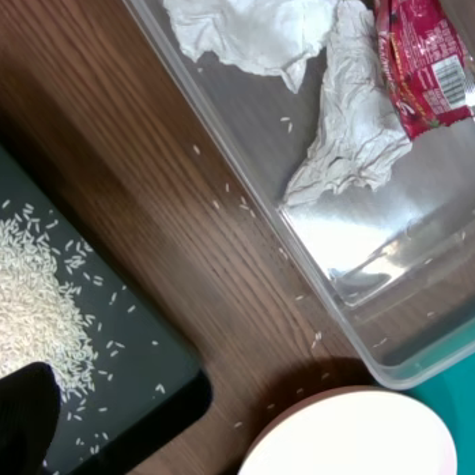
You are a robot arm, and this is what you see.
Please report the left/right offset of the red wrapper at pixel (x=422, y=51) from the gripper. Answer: 9.8 cm right
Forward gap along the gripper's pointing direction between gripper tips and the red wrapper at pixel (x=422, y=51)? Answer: about 23.5 cm
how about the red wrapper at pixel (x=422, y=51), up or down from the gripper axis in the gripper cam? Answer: up
